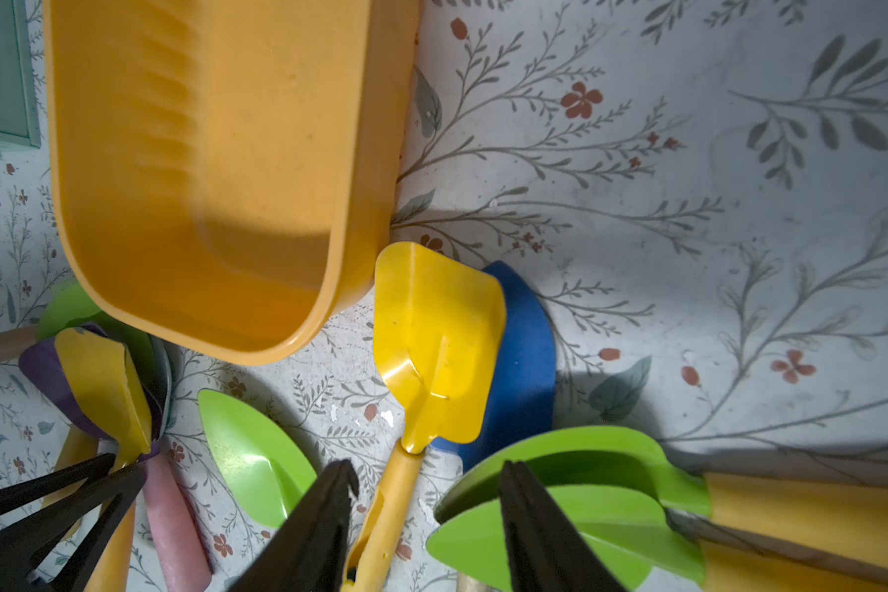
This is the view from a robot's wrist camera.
Looking from the camera, should the label 'the yellow shovel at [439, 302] is on the left of the pink handle' be rejected? yes
If the pink handle and the yellow shovel were lined up directly in front of the lens without changing how far each is from it, which would be at least partly hidden, the pink handle or the yellow shovel? the pink handle
For a person standing where the camera is and facing the same way, which hand, left or right, is nearer to the pink handle? left
Suppose one were moved onto the camera's line of sight to the other, both keeping their distances. Which of the pink handle or the yellow shovel would do the blocking? the yellow shovel
Tearing strips off a print of this image starting at its top, which of the pink handle or the yellow shovel is torn away first? the yellow shovel
